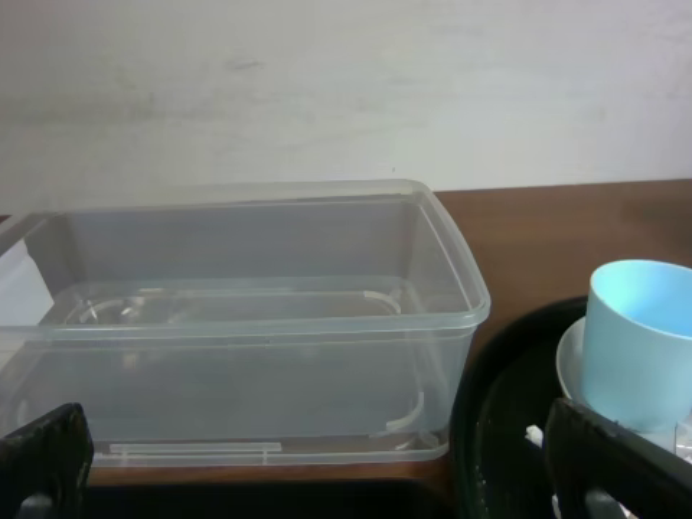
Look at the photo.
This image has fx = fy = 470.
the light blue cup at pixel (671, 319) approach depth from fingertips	17 centimeters
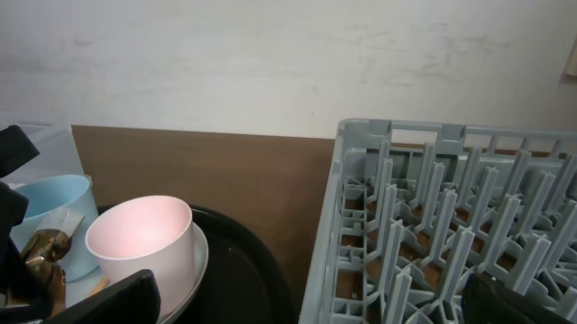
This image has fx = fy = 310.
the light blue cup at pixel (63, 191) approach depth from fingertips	20 centimeters
